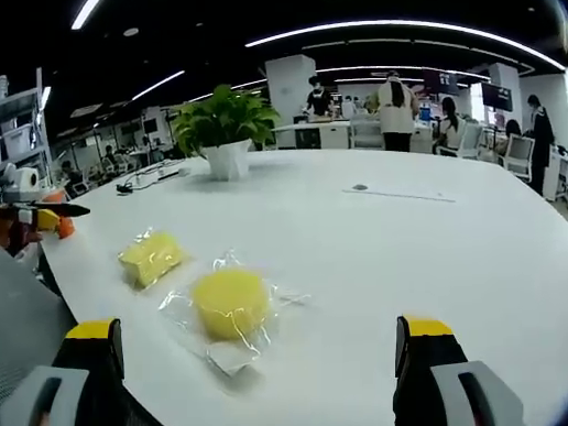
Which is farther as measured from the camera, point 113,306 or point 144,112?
point 144,112

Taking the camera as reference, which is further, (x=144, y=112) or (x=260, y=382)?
(x=144, y=112)

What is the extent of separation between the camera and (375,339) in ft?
0.63

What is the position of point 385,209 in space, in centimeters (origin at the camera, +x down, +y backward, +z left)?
(-0.8, -44.5, -21.0)

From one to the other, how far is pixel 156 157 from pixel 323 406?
5534 mm

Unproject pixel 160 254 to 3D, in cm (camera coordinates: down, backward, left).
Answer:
(6.4, -31.3, 18.7)

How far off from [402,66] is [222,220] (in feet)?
21.01

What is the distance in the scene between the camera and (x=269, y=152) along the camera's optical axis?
120.9 cm

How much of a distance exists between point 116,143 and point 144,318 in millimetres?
6544

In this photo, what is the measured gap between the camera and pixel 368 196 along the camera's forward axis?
1.708ft

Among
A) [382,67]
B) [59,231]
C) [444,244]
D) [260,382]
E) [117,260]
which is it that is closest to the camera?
[260,382]

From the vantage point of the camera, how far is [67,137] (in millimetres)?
3912

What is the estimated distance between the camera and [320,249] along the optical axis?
0.35 m

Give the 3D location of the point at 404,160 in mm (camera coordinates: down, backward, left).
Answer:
(-208, -812, -479)

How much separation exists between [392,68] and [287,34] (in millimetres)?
3151

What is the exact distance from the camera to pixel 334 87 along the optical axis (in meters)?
5.41

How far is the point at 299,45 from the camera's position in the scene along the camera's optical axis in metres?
4.23

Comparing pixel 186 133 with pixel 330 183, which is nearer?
pixel 330 183

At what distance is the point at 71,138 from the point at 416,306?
282.22 inches

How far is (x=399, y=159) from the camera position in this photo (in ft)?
2.75

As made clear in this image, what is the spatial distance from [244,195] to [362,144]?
9.243 feet

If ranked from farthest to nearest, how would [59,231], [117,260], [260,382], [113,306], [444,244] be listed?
[59,231], [117,260], [444,244], [113,306], [260,382]

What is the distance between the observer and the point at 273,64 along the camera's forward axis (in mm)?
4824
